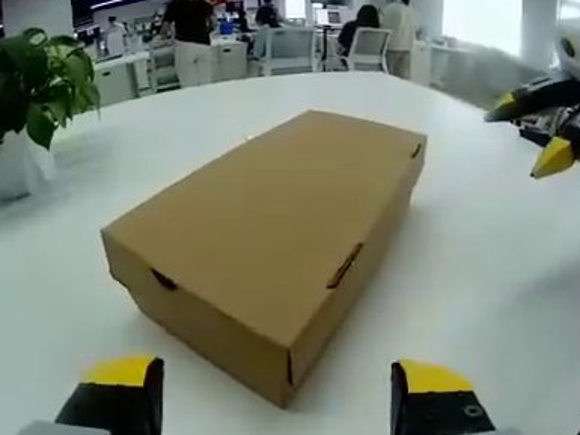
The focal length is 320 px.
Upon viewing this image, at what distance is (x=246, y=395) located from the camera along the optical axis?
0.19 m

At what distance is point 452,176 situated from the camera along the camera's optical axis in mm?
443

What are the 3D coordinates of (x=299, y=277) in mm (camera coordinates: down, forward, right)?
(31, 160, 5)

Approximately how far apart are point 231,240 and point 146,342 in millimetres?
125

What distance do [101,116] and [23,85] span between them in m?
0.49

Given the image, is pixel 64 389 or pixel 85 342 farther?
pixel 85 342

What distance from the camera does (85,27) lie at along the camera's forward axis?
14.656ft

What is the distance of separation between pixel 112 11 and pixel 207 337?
702.0 centimetres

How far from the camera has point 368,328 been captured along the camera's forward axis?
0.774ft

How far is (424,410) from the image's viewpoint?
0.230 feet

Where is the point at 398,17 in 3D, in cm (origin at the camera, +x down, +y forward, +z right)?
(-211.6, 274.3, 117.0)

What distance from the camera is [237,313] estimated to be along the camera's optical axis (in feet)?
0.46

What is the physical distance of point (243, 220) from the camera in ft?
0.66

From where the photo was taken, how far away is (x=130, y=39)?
4254mm

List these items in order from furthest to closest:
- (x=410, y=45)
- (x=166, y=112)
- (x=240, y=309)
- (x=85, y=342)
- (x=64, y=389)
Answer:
(x=410, y=45)
(x=166, y=112)
(x=85, y=342)
(x=64, y=389)
(x=240, y=309)

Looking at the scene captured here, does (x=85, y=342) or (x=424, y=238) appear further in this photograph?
(x=424, y=238)

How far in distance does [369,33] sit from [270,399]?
299.6cm

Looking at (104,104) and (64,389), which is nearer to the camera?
(64,389)

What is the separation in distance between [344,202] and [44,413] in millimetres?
284

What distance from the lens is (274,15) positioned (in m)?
2.43

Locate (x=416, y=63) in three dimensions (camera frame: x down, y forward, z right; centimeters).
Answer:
(-188.0, 336.2, 157.0)

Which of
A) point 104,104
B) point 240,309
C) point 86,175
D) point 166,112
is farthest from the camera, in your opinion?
point 104,104

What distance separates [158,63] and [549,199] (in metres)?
3.14
